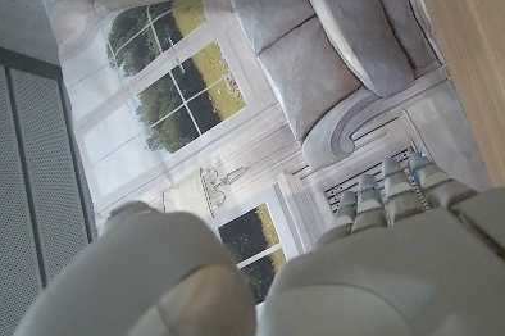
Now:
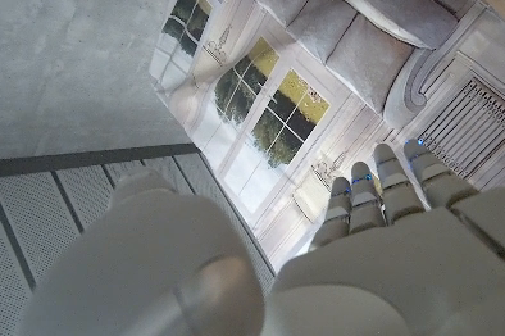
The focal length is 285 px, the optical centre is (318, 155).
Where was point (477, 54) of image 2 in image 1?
[422, 123]
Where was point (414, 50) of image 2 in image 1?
[360, 88]
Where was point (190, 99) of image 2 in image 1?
[78, 17]
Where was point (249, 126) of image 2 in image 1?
[139, 85]
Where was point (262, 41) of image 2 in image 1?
out of view
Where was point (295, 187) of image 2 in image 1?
[170, 185]
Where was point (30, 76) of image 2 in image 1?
out of view
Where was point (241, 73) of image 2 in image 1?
[153, 17]
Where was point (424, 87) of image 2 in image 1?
[357, 134]
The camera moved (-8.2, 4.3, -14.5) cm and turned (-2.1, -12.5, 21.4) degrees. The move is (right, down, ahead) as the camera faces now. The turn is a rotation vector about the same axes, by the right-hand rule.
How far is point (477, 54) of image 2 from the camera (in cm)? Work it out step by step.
In image 1: (422, 123)
Lens distortion: small, but non-square pixels can throw off triangulation
Depth ≈ 63.1 cm
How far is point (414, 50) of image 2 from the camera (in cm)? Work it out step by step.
In image 1: (360, 88)
Lens distortion: small, but non-square pixels can throw off triangulation
Depth ≈ 68.1 cm
